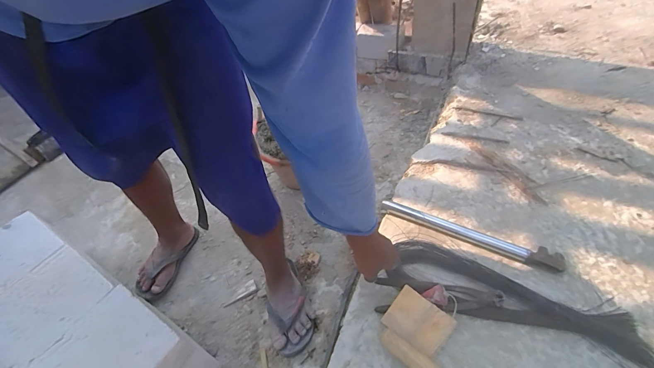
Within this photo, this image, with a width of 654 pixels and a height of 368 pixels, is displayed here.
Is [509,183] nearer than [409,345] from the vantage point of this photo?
No

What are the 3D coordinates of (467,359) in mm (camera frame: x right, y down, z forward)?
(234, 292, 532)

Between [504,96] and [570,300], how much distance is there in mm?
632

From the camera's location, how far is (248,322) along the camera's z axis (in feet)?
2.599

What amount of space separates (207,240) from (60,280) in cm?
36.5

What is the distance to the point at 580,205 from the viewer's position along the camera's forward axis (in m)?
0.708

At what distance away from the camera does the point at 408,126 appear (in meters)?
1.223

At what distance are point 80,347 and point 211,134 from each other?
0.489m

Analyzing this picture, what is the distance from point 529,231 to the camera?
2.219ft

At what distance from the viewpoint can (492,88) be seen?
100.8 centimetres

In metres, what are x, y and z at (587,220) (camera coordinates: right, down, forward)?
(0.558, 0.078, 0.684)

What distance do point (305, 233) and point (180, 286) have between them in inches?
14.46

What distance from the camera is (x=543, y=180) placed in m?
0.761

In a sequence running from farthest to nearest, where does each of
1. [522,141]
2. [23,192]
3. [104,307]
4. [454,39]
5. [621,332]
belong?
[23,192] > [454,39] > [522,141] > [104,307] > [621,332]

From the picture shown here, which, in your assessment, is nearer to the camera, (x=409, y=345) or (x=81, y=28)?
(x=81, y=28)

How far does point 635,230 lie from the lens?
0.661 metres

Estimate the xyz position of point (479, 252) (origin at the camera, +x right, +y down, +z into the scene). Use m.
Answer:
(0.313, 0.140, 0.654)

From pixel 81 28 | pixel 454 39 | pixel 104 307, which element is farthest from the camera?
pixel 454 39

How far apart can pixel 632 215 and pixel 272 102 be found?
2.703 ft

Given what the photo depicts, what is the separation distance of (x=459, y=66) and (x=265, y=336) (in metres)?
1.060

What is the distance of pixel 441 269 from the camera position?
627mm

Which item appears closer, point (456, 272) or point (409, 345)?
point (409, 345)

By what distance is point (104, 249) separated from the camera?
98.6 centimetres
